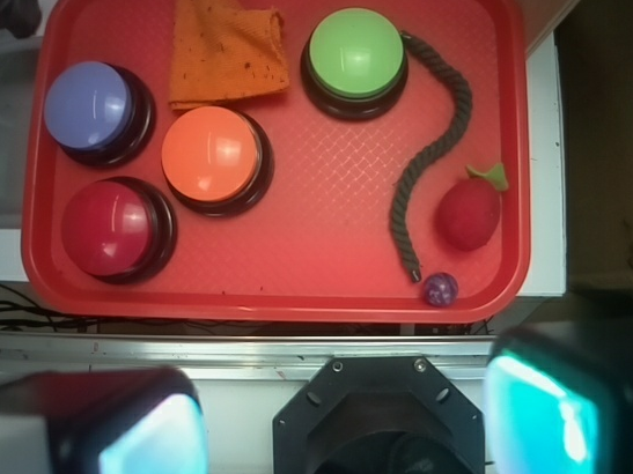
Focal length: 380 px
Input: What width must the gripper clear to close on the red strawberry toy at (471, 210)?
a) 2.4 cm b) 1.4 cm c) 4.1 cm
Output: c) 4.1 cm
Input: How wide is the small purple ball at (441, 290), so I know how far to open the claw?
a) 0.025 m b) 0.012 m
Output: a) 0.025 m
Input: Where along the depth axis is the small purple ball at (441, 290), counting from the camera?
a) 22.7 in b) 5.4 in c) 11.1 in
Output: c) 11.1 in
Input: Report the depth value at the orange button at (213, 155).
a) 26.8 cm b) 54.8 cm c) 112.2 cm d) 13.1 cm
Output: a) 26.8 cm
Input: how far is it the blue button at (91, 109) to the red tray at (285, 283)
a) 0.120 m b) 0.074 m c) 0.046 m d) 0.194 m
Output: d) 0.194 m
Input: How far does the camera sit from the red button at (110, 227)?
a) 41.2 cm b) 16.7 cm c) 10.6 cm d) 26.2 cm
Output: d) 26.2 cm
